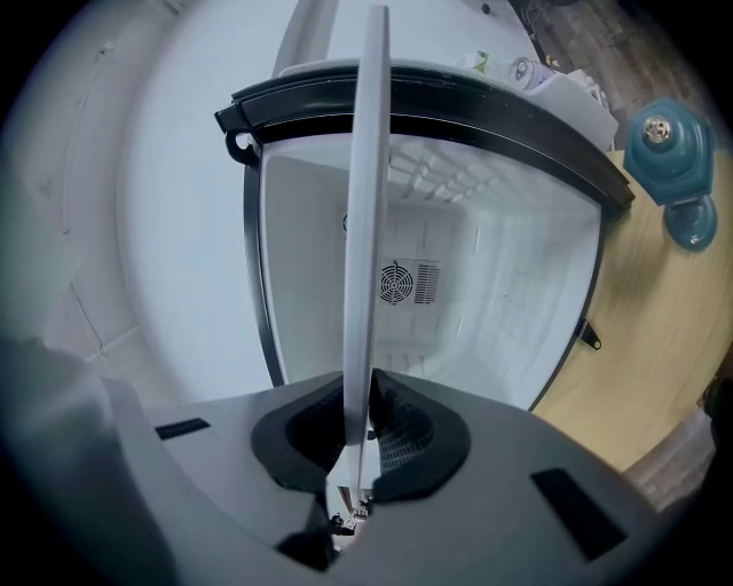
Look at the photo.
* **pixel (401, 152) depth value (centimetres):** 12.9
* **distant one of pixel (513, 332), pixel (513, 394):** pixel (513, 332)
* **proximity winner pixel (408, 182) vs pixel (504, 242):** pixel (408, 182)
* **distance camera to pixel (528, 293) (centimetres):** 25.2
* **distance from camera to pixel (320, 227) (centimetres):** 26.3
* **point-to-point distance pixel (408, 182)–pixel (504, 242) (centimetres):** 26.2
